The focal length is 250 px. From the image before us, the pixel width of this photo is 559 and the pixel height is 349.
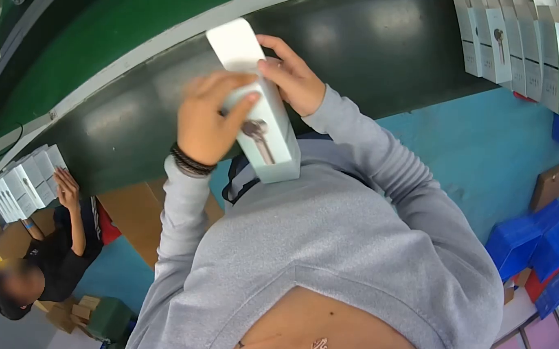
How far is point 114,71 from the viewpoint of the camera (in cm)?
48.7

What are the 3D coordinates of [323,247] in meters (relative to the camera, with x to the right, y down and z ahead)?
(0.038, 0.062, 0.207)

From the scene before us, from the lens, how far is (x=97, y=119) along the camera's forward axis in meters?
0.561

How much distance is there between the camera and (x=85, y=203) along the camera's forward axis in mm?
990

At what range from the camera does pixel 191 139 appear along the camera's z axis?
264 mm

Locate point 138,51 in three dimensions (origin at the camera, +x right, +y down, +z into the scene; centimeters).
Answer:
(-32.4, -28.5, 46.4)

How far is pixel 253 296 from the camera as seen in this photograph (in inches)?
7.50

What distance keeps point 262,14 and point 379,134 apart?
0.342 meters

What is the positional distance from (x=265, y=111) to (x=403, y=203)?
9.26 inches

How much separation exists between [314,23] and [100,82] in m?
0.549

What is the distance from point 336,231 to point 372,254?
0.039 metres

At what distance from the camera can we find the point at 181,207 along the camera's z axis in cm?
29.5

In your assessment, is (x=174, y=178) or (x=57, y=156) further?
(x=57, y=156)

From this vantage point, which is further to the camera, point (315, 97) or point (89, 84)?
point (89, 84)

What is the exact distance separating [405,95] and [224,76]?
17.03 inches

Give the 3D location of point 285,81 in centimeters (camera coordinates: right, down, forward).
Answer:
(0.8, -10.5, 27.2)

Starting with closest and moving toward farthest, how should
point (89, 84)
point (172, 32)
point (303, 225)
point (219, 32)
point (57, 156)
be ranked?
point (303, 225) < point (219, 32) < point (172, 32) < point (89, 84) < point (57, 156)

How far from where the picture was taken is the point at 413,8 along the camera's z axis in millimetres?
405

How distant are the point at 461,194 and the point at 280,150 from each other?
175.5 cm

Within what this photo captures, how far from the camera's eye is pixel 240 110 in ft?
0.899

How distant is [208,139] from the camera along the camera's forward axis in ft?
0.884

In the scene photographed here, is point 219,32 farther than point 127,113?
No

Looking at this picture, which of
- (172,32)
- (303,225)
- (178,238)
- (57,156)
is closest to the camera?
(303,225)
